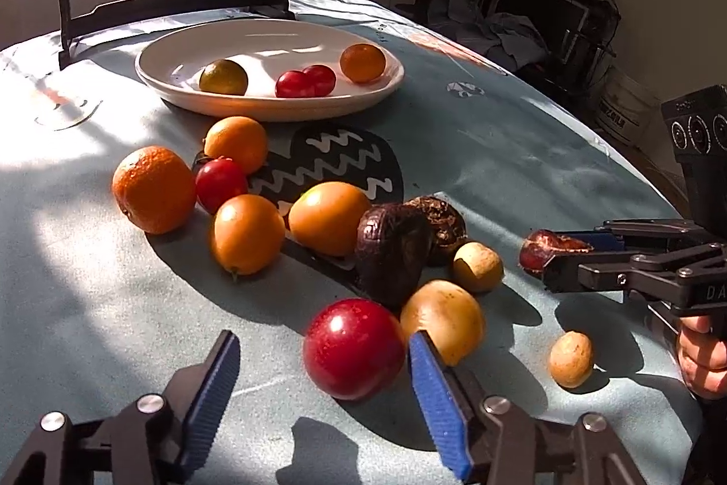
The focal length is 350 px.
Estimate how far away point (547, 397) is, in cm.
14.0
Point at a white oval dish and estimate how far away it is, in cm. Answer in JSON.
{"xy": [186, 94], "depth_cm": 21.5}
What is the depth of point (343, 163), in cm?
24.2
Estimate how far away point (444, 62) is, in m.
0.424
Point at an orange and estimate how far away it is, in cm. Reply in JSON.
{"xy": [363, 62], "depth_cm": 30.6}
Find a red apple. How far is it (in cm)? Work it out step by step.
Position in the image: (355, 349)
Edges: (307, 372), (399, 324)
Span in pixels = √((399 - 307)² + (372 - 324)²) = 104 px
Physical span ≈ 3.8 cm
Distance from the camera = focal length · physical span / span in pixels = 350 · 3.8 / 104 = 12.8 cm
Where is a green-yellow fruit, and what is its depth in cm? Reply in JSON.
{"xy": [223, 77], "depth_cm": 23.3}
